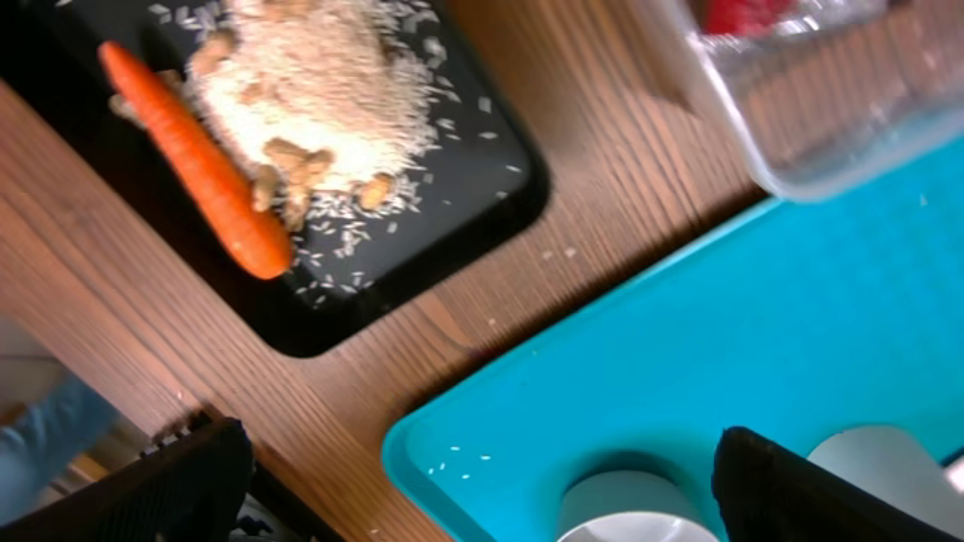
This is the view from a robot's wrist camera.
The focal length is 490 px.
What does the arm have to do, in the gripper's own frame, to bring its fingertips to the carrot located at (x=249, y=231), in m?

left 0.125, then down 0.023, then forward 0.172

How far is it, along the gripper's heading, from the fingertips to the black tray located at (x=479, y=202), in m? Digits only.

0.192

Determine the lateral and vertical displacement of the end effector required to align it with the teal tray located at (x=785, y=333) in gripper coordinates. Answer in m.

right 0.184, then down 0.091

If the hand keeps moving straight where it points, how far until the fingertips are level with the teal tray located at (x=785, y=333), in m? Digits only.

0.179

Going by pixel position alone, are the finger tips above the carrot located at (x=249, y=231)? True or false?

false

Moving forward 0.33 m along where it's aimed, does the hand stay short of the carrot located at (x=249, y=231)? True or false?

false

